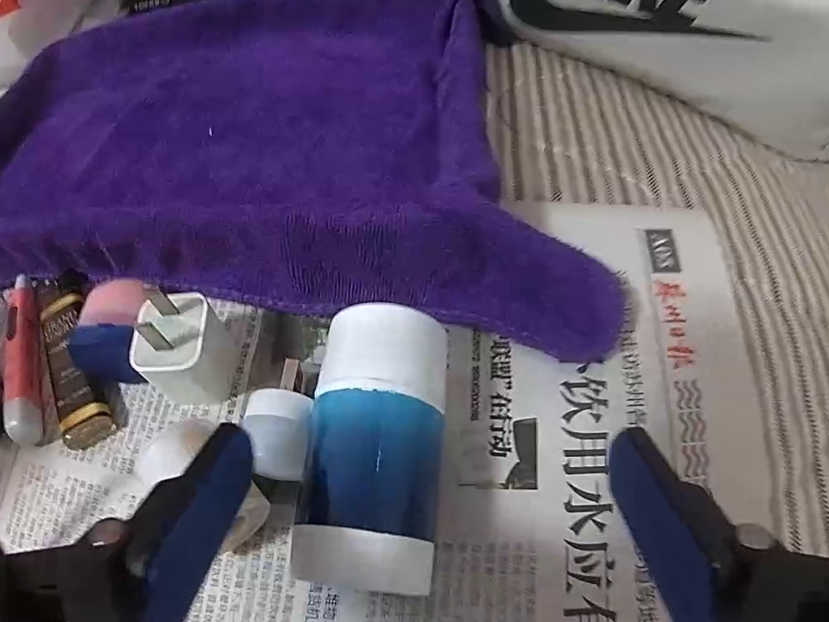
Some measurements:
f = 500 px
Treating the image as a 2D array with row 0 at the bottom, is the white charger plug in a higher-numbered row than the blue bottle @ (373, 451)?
yes
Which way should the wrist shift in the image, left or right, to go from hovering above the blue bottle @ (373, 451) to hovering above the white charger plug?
left
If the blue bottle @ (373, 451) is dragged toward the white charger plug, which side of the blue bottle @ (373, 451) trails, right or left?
right
